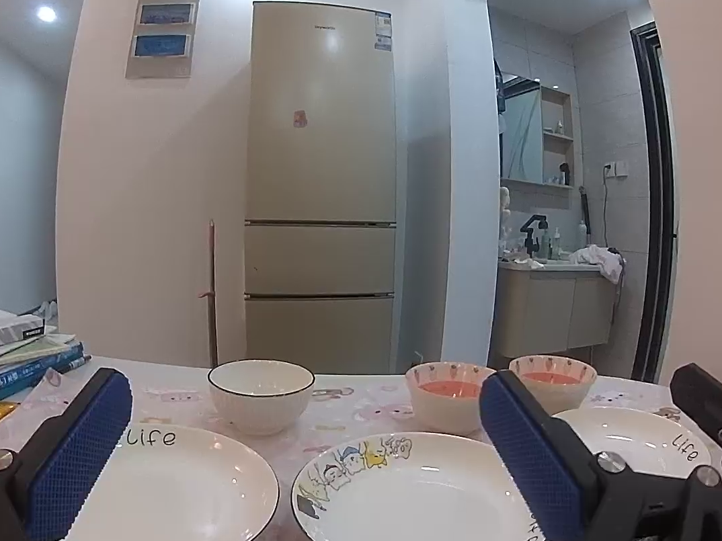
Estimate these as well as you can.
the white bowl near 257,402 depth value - 39.0 cm
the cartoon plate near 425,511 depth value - 27.2 cm
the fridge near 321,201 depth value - 137.4 cm
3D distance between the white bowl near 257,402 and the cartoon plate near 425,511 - 19.4 cm
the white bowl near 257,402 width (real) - 10.2 cm
